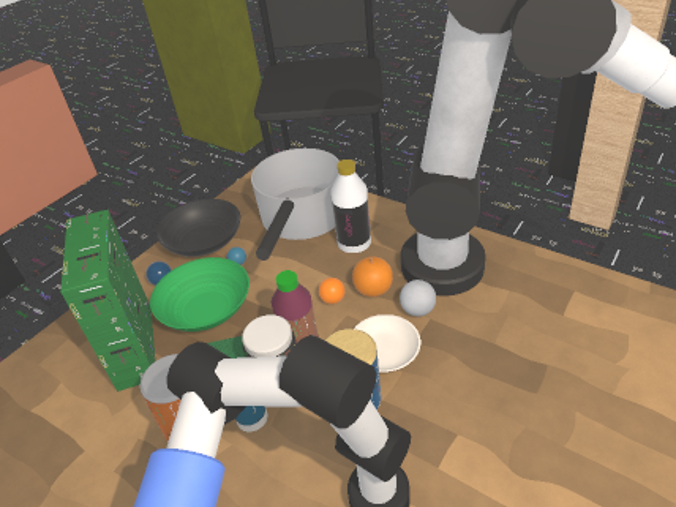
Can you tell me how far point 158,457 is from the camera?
498 mm

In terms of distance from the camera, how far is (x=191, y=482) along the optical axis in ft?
1.594

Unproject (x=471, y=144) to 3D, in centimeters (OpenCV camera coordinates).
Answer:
(18.3, -14.9, 79.0)

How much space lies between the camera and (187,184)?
250.7 cm

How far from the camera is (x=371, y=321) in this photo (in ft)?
2.965

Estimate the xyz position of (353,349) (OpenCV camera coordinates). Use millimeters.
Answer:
(19, 122, 749)

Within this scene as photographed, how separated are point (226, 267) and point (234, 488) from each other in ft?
1.243

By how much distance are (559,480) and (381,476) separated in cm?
25.3

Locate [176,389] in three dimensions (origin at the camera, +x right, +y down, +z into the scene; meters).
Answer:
(-0.149, 0.125, 0.551)

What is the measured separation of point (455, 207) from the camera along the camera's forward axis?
2.749 ft

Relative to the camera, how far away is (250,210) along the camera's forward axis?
1.175 m

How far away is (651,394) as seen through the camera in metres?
0.781

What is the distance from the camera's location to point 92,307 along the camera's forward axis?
767 millimetres

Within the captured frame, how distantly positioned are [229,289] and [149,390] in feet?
0.951

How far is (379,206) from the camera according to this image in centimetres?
114.5
